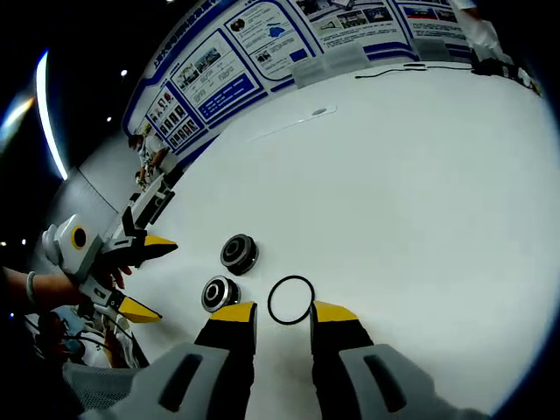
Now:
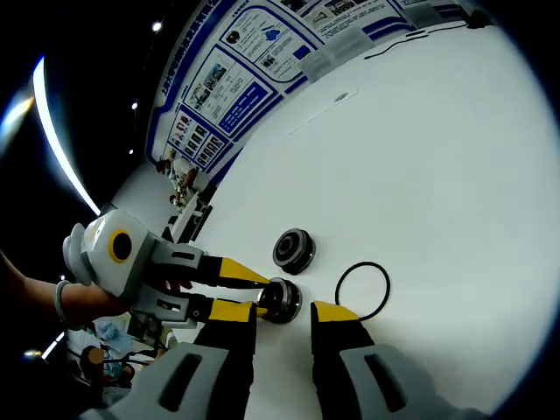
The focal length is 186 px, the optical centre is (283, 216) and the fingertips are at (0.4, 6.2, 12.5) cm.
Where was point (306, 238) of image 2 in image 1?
[251, 244]
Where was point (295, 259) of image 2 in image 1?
[239, 262]
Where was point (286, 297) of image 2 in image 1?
[226, 294]
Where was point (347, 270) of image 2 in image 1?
[280, 280]
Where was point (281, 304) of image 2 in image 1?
[221, 300]
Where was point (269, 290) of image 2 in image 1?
[212, 286]
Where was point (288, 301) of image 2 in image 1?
[228, 298]
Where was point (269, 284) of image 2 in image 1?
[214, 281]
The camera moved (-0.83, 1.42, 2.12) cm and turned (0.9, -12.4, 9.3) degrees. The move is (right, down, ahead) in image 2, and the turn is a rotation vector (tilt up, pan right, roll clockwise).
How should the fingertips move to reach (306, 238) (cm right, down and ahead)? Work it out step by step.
Same point in image 1: (251, 244)
Lens distortion: small
Without the rotation = (251, 244) rotated by (-0.9, 12.4, -9.3) degrees = (296, 248)
Shift in x = 296 - 306 = -10 px
Pixels from centre = 296 - 283 = 13 px
Depth = (focal length · move right - pixels from centre · move ahead) / shift = (186 · (-0.83) - 13 · 2.12) / (-10) = (-154.38 - 27.56) / (-10) = -181.94 / (-10) = 18.2 cm
Right of the camera = (x - centre x) · depth / focal length = (306 - 283) · 18.2 / 186 = 2.3 cm
Down from the camera = (y - centre y) · depth / focal length = (238 - 216) · 18.2 / 186 = 2.2 cm
From the fingertips = (right, down, depth) - fingertips = (2.3, 2.2, 18.2) - (0.4, 6.2, 12.5) = (1.9, -4.0, 5.7) cm
Would the fingertips close on that exact spot? no
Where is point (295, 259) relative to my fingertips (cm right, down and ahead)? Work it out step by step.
Same point in image 1: (239, 262)
Lens distortion: small
Without the rotation = (239, 262) rotated by (-0.9, 12.4, -9.3) degrees = (288, 267)
Shift in y = 267 - 259 = 8 px, too small to triangulate
Estimated depth ≈ 16.4 cm
Right of the camera = (x - centre x) · depth / focal length = (295 - 283) · 16.4 / 186 = 1.1 cm
Down from the camera = (y - centre y) · depth / focal length = (259 - 216) · 16.4 / 186 = 3.8 cm
From the fingertips = (right, down, depth) - fingertips = (1.1, 3.8, 16.4) - (0.4, 6.2, 12.5) = (0.7, -2.4, 3.9) cm
Would the fingertips close on that exact spot? no
